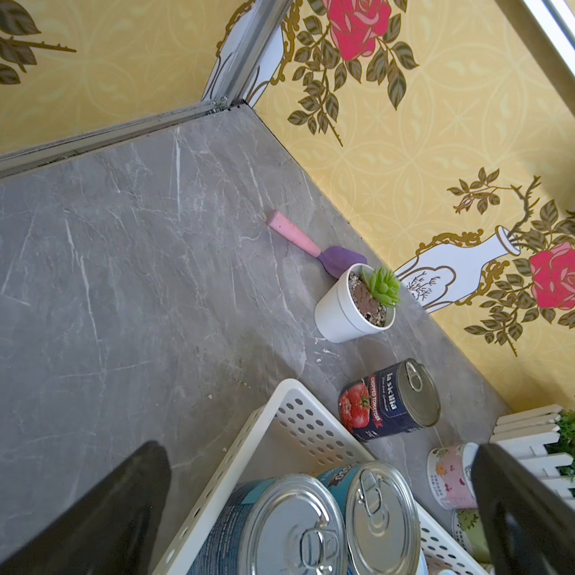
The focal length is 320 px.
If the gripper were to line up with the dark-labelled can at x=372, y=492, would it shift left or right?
right
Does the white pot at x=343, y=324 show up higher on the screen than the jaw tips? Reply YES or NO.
YES
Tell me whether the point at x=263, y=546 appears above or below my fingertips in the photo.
below
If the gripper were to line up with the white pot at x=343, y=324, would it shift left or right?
right
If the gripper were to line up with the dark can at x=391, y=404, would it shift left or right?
right
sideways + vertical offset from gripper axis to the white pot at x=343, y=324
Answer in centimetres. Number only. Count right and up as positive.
[3.8, -15.7]
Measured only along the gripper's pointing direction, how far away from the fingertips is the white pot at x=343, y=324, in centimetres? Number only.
29.5
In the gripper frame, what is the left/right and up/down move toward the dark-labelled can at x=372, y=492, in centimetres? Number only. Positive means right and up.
[4.8, -18.5]
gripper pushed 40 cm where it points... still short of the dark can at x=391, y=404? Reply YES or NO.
NO
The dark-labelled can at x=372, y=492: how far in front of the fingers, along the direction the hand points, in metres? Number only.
0.104
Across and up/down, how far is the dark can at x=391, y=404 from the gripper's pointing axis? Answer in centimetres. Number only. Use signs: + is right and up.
[8.6, -19.4]
